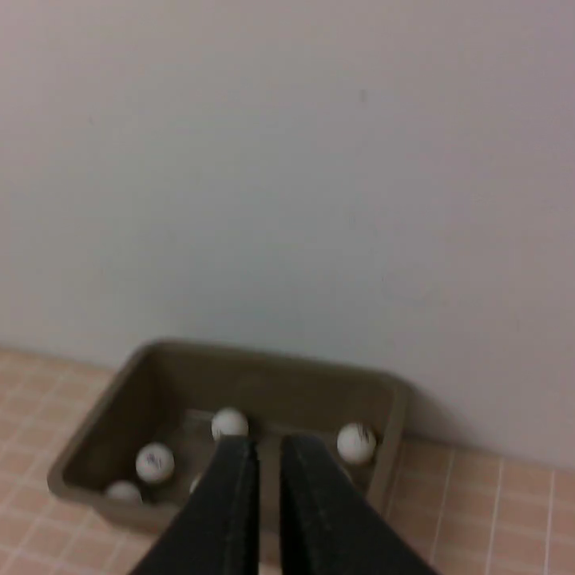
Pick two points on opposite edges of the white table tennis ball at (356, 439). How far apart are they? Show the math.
Actual size ≈ 3.8 cm
Endpoints: (356, 423), (356, 464)
Apparent size = 464 - 423 = 41 px
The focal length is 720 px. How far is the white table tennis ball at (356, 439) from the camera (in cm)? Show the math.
Depth = focal length * actual size / apparent size = 720 * 3.8 / 41 = 66.7 cm
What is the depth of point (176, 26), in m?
0.562
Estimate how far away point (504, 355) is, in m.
0.637
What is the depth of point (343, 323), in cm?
68.6
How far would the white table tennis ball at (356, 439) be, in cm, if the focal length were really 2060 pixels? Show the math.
Depth = focal length * actual size / apparent size = 2060 * 3.8 / 41 = 190.9 cm
